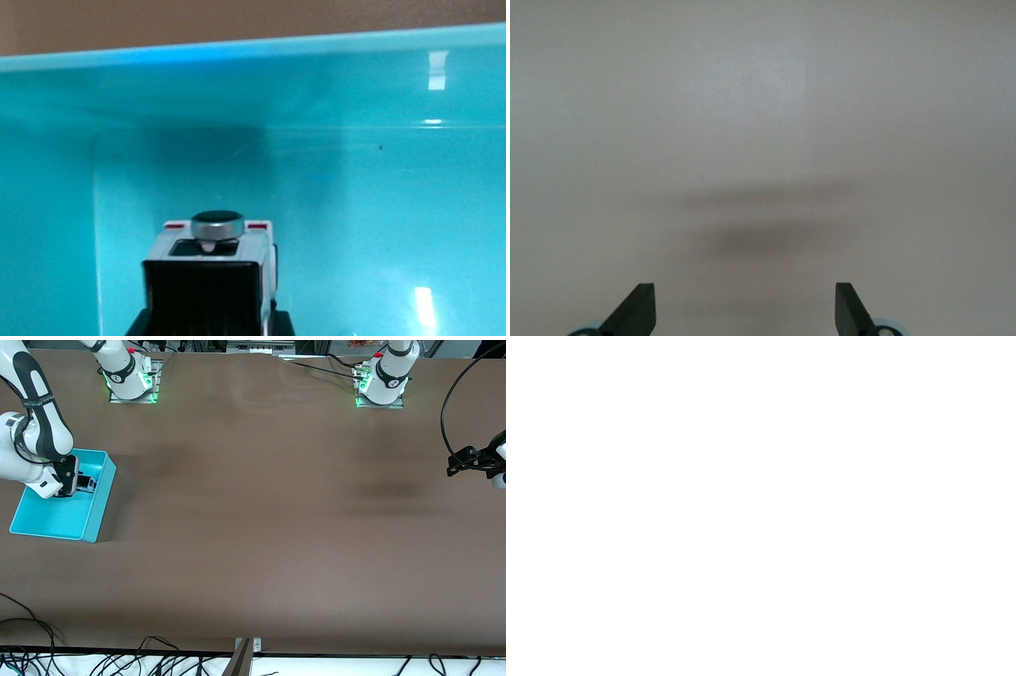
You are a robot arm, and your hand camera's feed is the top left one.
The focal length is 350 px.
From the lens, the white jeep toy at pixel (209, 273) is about 121mm away.
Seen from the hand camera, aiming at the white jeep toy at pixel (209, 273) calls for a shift up.
